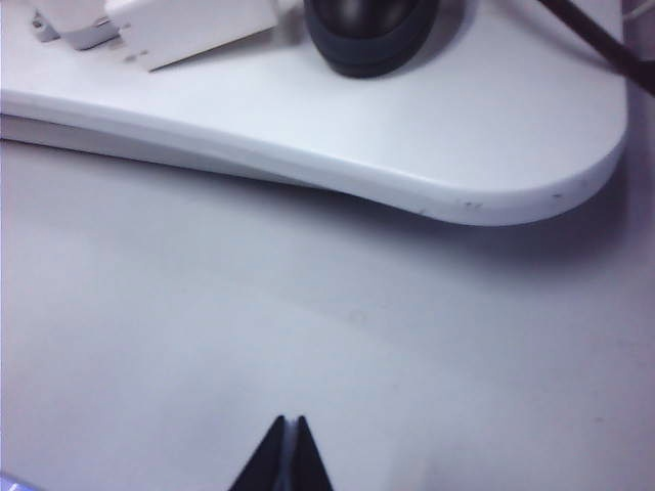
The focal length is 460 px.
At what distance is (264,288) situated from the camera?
198 millimetres

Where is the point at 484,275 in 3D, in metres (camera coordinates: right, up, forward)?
(0.062, -0.013, 0.191)

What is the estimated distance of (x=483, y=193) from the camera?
14.7 centimetres

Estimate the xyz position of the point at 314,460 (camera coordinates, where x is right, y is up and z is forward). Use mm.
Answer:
(-3, -38, 82)

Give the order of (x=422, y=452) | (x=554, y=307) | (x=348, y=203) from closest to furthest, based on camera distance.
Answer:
(x=422, y=452) < (x=554, y=307) < (x=348, y=203)

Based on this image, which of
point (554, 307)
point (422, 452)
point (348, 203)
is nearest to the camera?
point (422, 452)

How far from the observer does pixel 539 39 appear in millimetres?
188

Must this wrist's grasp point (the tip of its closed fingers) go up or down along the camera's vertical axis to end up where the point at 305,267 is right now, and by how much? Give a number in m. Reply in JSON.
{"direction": "up", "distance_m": 0.027}

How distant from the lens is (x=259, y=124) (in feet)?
0.609

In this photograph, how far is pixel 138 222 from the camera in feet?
0.750

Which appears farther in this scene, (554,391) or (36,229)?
(36,229)

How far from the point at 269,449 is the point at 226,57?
18.6cm

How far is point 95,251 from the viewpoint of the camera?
0.221m

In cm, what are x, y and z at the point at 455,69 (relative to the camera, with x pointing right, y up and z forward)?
(4.9, 6.9, 18.5)

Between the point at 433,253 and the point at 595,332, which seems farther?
the point at 433,253

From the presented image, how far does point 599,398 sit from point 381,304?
81 millimetres

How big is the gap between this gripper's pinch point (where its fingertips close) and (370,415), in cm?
7.1

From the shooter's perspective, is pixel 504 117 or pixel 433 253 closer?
pixel 504 117

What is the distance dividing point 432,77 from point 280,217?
0.091 metres

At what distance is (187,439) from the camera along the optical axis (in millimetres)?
161

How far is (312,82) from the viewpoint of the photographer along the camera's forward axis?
196mm

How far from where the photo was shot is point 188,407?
0.170 m

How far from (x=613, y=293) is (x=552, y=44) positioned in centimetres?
10.0

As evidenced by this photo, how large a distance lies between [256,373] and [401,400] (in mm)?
54

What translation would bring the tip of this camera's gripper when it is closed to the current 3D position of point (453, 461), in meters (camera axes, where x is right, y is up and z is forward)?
(0.047, -0.032, 0.053)

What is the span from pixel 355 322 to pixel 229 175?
10.9 cm

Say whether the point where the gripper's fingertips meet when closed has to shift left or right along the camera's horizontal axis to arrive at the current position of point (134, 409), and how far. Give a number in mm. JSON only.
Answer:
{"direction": "left", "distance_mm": 63}
